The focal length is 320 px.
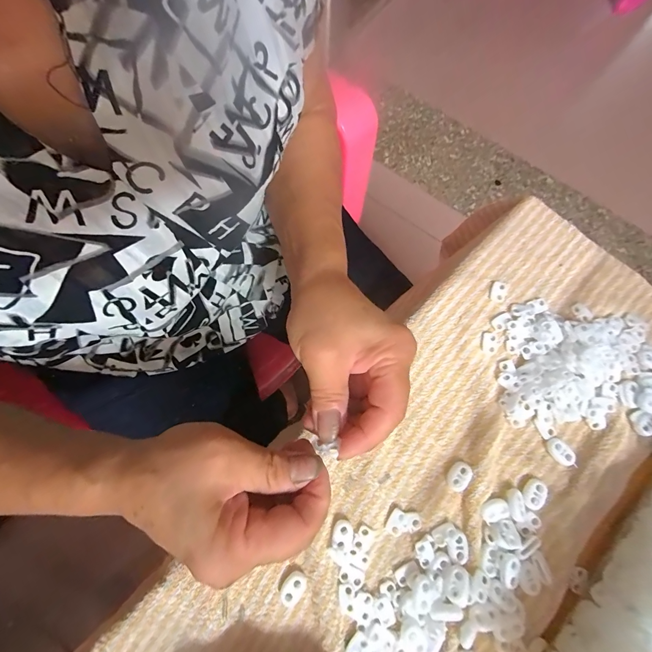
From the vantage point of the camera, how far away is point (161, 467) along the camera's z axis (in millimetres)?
151

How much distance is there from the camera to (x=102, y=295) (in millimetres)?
174

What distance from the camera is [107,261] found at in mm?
165

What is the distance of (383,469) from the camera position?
25.8 centimetres

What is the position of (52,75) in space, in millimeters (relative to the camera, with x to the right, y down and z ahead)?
(-113, -103, 134)

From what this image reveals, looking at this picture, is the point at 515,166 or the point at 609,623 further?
the point at 515,166

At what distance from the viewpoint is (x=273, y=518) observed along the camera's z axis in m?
0.156

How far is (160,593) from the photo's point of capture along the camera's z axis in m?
0.238

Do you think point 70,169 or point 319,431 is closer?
point 70,169

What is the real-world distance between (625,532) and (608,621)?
0.062 metres

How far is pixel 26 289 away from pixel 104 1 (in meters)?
0.124

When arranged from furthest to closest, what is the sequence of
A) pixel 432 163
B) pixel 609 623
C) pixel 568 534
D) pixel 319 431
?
1. pixel 432 163
2. pixel 568 534
3. pixel 609 623
4. pixel 319 431

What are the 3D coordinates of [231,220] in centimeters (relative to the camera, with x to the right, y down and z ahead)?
(-5.8, -6.5, 20.0)

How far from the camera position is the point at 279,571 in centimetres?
24.3

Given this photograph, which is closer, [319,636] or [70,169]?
[70,169]

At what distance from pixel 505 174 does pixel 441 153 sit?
186 mm

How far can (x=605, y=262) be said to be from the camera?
30.2cm

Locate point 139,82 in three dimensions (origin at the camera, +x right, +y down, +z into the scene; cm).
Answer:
(-8.3, -10.9, 14.5)

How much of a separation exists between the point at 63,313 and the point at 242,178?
0.397 feet

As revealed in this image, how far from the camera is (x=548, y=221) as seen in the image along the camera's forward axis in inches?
12.16

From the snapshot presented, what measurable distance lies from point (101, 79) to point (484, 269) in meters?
0.294

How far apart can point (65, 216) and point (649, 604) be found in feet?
1.271

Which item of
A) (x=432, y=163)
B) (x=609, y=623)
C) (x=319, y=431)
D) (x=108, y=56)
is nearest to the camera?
(x=108, y=56)
